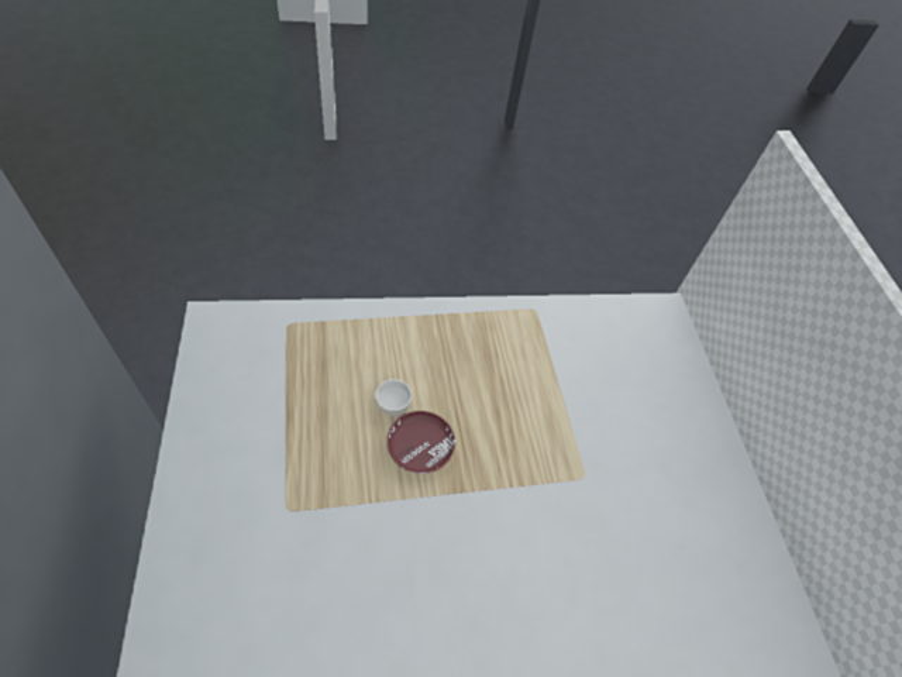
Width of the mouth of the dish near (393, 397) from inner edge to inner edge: 52 millimeters
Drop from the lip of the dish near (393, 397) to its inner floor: 17 millimeters
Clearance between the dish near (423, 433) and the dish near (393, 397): 7 millimeters
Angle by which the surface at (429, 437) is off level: 0°
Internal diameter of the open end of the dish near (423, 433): 98 millimeters
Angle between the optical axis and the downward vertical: 36°
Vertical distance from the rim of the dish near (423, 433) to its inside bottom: 12 millimeters
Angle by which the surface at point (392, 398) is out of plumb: 90°
